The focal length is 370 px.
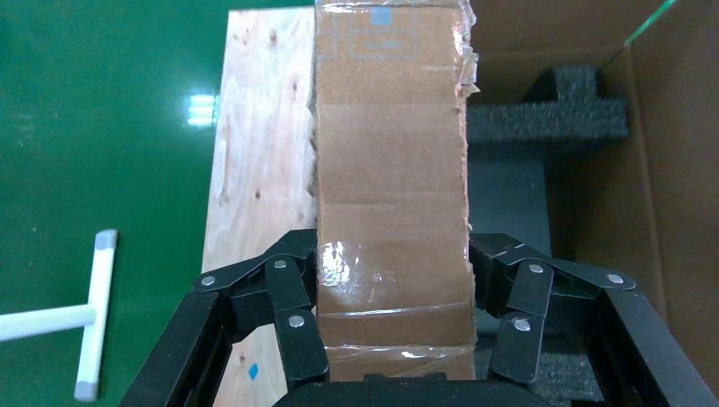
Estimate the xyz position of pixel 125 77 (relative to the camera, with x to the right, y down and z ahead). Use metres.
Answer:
(-0.316, -0.176, 0.493)

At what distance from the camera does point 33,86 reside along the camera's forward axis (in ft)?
1.675

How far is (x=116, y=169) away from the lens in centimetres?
48.8

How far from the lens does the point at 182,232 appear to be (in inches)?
18.75

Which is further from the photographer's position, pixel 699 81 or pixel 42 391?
pixel 42 391

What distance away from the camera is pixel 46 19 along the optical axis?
51.4 centimetres

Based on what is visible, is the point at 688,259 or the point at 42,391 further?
the point at 42,391

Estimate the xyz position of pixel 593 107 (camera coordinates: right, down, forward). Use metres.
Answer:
(0.244, -0.105, 0.382)

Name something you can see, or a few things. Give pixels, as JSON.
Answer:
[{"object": "cardboard box", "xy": [389, 169]}]

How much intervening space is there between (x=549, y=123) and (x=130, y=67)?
528mm

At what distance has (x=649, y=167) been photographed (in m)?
0.347

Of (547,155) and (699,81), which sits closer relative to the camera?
(699,81)

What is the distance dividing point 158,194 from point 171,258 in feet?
0.280

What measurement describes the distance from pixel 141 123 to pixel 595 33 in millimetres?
547

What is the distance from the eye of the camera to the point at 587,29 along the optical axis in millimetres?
368

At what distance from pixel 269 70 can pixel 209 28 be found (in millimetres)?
122

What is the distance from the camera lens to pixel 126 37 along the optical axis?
0.496 meters

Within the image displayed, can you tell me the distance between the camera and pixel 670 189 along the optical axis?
1.066 ft
